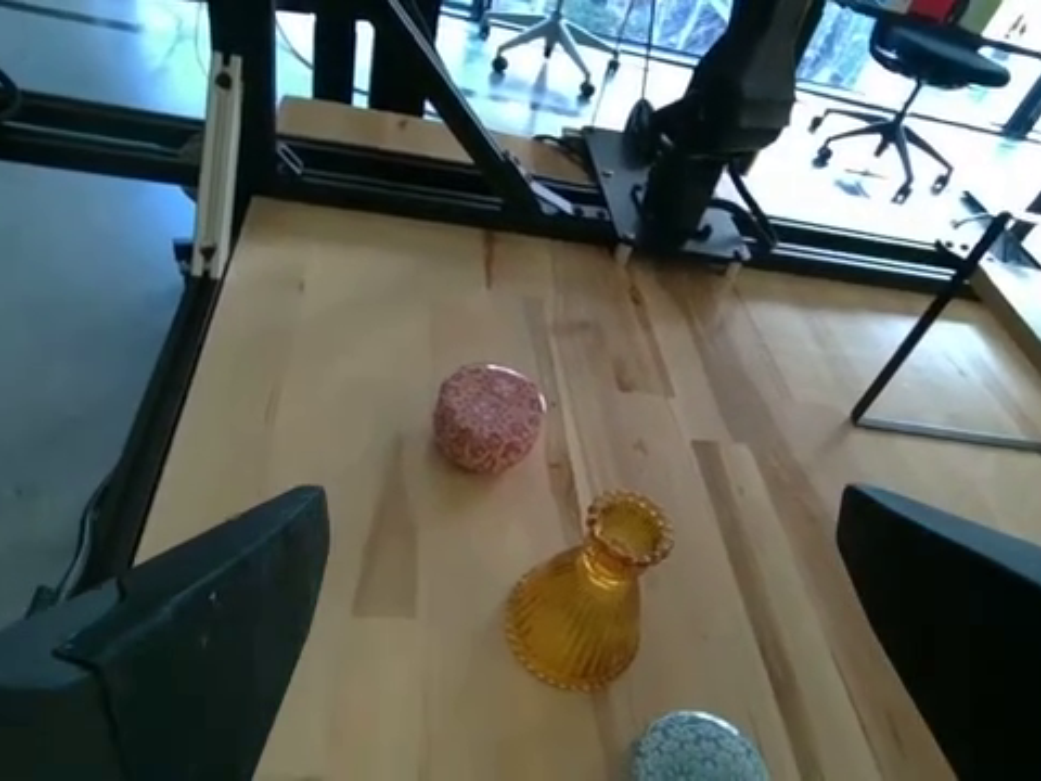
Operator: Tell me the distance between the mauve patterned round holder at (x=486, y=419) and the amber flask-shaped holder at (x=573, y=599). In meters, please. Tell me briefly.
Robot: ~0.115 m
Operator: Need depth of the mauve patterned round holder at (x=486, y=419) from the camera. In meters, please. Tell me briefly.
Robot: The depth is 0.396 m.
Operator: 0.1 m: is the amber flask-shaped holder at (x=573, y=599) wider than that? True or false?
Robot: False.
